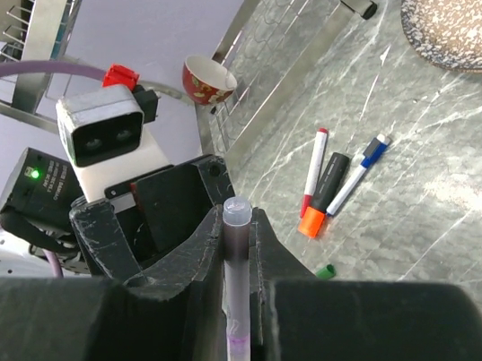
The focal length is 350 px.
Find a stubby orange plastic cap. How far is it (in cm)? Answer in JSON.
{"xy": [312, 220], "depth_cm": 41.9}
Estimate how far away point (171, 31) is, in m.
0.771
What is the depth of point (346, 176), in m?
0.415
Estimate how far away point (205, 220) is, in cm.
12.5
